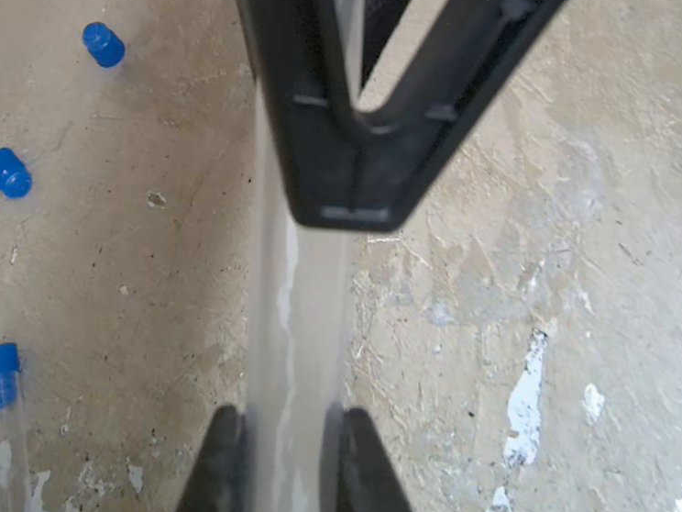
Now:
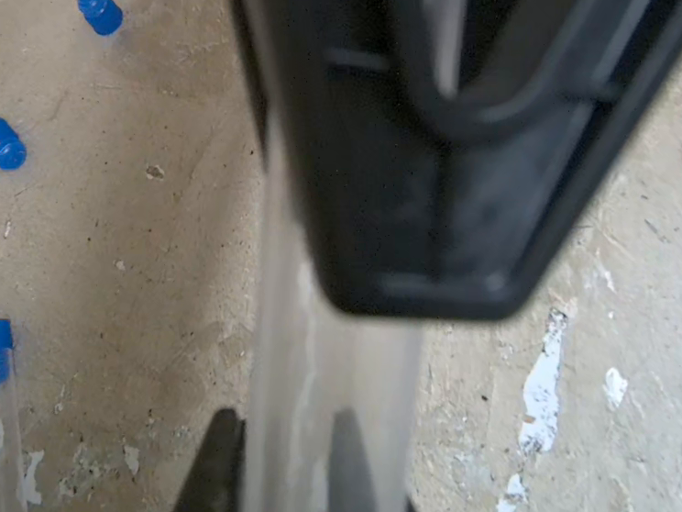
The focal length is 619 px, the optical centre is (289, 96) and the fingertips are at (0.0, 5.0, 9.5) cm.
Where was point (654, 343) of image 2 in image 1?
[629, 360]
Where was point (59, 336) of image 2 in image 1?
[64, 359]
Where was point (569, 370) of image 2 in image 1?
[550, 386]
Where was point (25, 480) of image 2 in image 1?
[32, 499]
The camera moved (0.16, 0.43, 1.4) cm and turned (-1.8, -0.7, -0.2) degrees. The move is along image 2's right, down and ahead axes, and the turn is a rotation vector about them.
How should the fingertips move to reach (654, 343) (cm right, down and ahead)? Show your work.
Same point in image 1: (629, 360)
Lens distortion: small
Corrected for the turn = (629, 360) rotated by (1.8, 0.7, 0.2) degrees = (634, 340)
Disparity in x = 634 − 654 = -20 px
Pixels from centre = 634 − 289 = 345 px
Depth = (focal length × move right − pixels from centre × move ahead) / disparity = (619 × 0.16 − 345 × 1.4) / (-20) = (99.04 − 483) / (-20) = -383.96 / (-20) = 19.2 cm
Right of the camera ≈ 11.4 cm
Down from the camera ≈ 7.2 cm
Offset = (right, down, depth) − fingertips = (11.4, 7.2, 19.2) − (0.0, 5.0, 9.5) = (11.4, 2.2, 9.7) cm
Would the fingertips close on that exact spot? no
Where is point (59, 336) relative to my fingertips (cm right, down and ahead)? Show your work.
Same point in image 1: (64, 359)
Lens distortion: small, but non-square pixels can throw off triangulation
Depth ≈ 24.4 cm
Right of the camera ≈ -9.1 cm
Down from the camera ≈ 8.9 cm
Offset = (right, down, depth) − fingertips = (-9.1, 8.9, 24.4) − (0.0, 5.0, 9.5) = (-9.1, 3.9, 14.9) cm
Would the fingertips close on that exact spot? no
